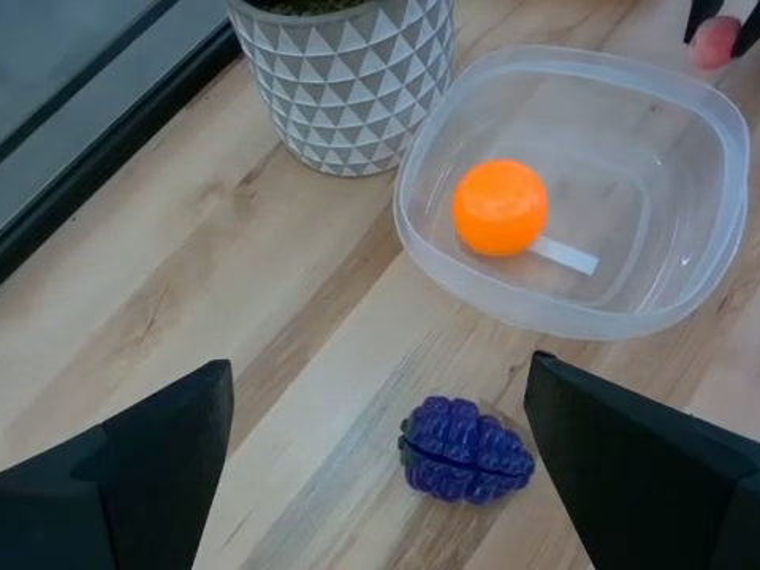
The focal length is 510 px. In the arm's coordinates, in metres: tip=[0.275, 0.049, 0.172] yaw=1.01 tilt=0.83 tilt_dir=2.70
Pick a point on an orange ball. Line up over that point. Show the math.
Orange ball: at (499, 205)
Where the gripper would land: (392, 483)
Gap right in the image ≈ 0.066 m
Gap up in the image ≈ 0.134 m
Image right, in the arm's axes = (cos(yaw), sin(yaw)) = (cos(1.01), sin(1.01)) = (0.532, 0.847)
Image up, in the arm's axes = (-sin(yaw), cos(yaw)) = (-0.847, 0.532)
Move = gap right · image right + gap up · image up = 0.066 · (0.532, 0.847) + 0.134 · (-0.847, 0.532) = (-0.078, 0.127) m
Target = tip + move = (0.275, 0.049) + (-0.078, 0.127) = (0.197, 0.176) m
Distance to move = √((-0.078)² + 0.127²) = 0.149 m
Lined up before moving (within 0.02 m)? 0.149 ≥ 0.02, so no
